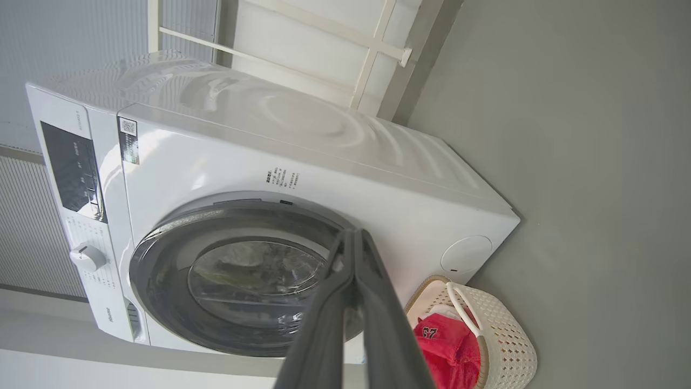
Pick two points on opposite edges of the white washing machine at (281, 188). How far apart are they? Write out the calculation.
True size: about 82.4 cm
Endpoints: (69, 241), (448, 147)
Apparent size = sqrt((448 - 69)^2 + (241 - 147)^2) = 390 px
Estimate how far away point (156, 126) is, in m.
0.347
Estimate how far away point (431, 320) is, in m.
0.498
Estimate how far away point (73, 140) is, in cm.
35.6
